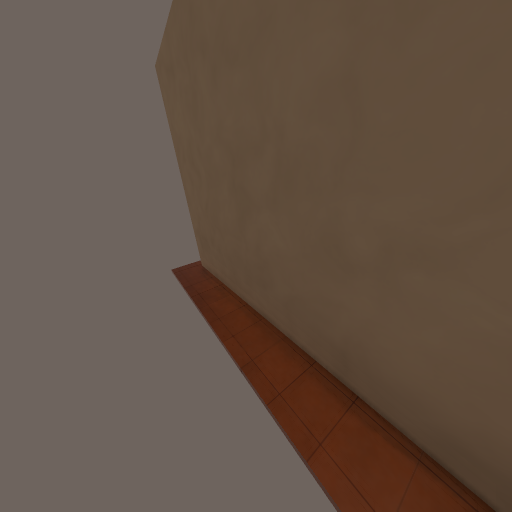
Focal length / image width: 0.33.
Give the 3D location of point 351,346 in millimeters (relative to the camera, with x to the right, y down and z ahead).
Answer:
(524, 497, 1017)

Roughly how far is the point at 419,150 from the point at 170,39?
2.34m

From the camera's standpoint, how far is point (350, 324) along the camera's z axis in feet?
3.21

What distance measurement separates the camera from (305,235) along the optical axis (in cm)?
105.1

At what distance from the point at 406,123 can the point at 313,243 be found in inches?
22.90

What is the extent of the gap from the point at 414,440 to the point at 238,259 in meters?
1.60

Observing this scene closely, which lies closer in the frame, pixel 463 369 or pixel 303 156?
pixel 463 369

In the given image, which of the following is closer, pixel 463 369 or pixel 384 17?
pixel 384 17

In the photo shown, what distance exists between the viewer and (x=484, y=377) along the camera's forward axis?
0.60 m

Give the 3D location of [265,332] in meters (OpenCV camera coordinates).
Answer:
(0.083, 0.667, 1.616)

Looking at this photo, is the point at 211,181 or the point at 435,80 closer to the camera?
the point at 435,80

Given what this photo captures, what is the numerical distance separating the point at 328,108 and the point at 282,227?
617 millimetres

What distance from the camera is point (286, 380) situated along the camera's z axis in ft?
3.99

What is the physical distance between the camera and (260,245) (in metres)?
1.47

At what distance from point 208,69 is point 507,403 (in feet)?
7.41

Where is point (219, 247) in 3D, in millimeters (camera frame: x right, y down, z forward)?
(-437, -102, 2220)

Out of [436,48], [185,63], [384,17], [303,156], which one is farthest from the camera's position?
[185,63]

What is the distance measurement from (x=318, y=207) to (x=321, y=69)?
20.92 inches

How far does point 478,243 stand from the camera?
1.732 ft

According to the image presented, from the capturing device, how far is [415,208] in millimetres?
619

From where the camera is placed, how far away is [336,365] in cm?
116.1

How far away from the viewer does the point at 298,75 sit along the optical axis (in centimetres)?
81.0

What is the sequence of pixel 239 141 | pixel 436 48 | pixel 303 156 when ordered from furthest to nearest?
pixel 239 141
pixel 303 156
pixel 436 48
